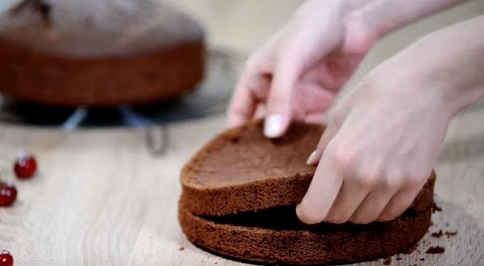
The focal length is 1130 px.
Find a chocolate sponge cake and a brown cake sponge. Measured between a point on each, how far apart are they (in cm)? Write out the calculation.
Chocolate sponge cake: pixel (268, 199), depth ≈ 73.6 cm
Brown cake sponge: pixel (257, 172), depth ≈ 76.6 cm
Difference across the image ≈ 1.8 cm
Depth difference = 76.6 − 73.6 = 3.0 cm
Distance = √(difference across the image² + depth difference²) = √(1.8² + 3.0²) = 3.5 cm
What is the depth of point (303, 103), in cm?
89.4
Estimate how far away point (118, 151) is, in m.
0.99
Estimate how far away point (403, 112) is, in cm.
67.4
